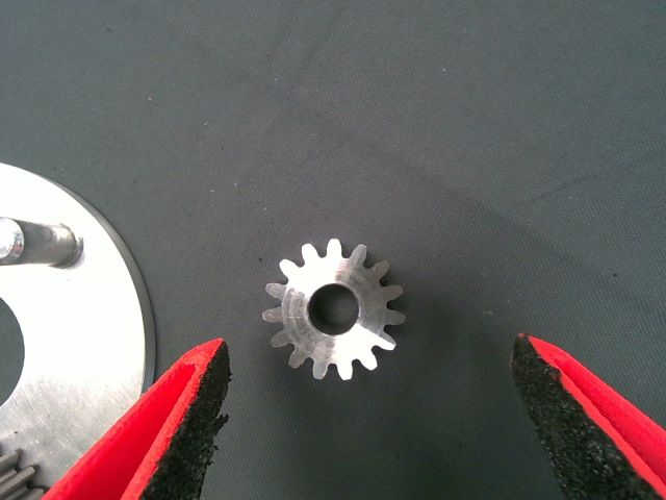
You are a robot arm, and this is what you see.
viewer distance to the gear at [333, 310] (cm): 14
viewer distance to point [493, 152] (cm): 14
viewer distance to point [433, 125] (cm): 14
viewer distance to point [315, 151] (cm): 14
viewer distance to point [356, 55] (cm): 14
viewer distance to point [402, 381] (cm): 14
